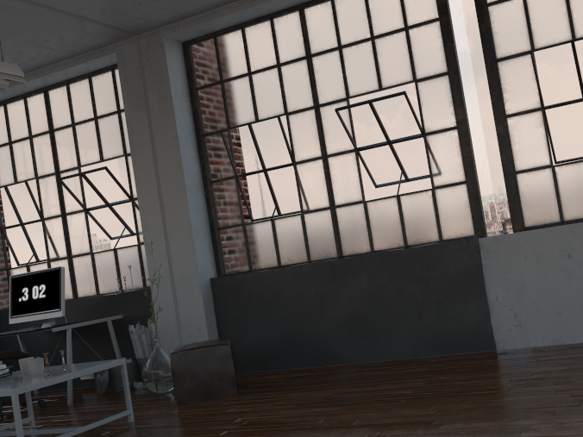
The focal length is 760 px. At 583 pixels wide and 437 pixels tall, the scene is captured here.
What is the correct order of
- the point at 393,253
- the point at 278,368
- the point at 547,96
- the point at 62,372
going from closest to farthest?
1. the point at 62,372
2. the point at 547,96
3. the point at 393,253
4. the point at 278,368

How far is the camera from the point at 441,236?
6.24 meters

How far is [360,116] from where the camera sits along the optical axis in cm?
631

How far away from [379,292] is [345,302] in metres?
0.33

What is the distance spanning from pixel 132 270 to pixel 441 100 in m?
3.52

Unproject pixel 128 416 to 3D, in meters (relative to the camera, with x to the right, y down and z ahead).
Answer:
(-1.13, 1.38, 5.32)

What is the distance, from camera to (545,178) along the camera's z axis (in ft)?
19.2

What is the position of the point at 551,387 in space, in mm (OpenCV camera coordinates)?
(1469, 955, 4263)

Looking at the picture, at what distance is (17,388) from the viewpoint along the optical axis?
178 inches

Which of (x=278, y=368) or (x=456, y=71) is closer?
(x=456, y=71)

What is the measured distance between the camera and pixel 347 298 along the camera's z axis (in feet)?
21.2

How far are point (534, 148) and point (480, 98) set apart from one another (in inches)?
1077

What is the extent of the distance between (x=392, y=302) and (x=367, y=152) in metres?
1.31

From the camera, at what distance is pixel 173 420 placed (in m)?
5.16

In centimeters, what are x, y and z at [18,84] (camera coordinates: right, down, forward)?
(-280, -137, 795)

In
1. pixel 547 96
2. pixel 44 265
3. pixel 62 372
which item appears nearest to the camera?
pixel 62 372

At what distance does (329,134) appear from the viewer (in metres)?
6.70

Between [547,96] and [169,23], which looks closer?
[547,96]

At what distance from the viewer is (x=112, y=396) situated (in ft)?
22.5

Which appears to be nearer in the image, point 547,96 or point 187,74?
point 547,96

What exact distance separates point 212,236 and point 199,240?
204 mm

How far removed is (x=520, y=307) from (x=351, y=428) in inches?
92.1

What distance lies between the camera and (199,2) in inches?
261
